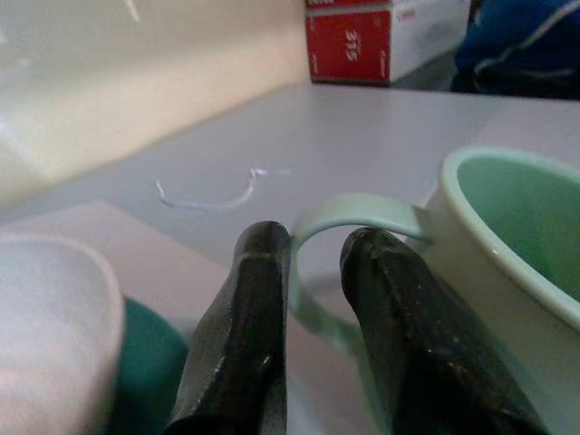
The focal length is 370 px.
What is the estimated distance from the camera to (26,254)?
0.14m

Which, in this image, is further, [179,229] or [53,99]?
[53,99]

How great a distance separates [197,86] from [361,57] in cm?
25.6

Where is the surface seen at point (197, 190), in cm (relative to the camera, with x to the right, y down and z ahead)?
(-7.9, -2.0, 31.1)

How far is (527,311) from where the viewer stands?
7.5cm

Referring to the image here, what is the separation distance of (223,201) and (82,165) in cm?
20.3

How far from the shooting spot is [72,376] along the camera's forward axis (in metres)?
0.14

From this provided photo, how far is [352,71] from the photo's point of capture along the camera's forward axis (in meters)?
0.58

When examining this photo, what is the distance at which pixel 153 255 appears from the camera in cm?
23.2

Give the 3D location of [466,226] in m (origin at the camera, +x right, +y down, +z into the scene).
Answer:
(0.041, 0.003, 0.085)

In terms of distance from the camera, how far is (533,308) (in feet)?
0.24

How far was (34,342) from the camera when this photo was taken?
14.3 cm

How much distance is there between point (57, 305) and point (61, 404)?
0.04 metres

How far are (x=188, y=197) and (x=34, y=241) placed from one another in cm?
16.7

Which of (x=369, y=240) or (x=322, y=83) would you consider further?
(x=322, y=83)

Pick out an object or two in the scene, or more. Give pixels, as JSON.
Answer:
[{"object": "mint green mug", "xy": [508, 226]}]

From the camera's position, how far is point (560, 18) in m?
0.42
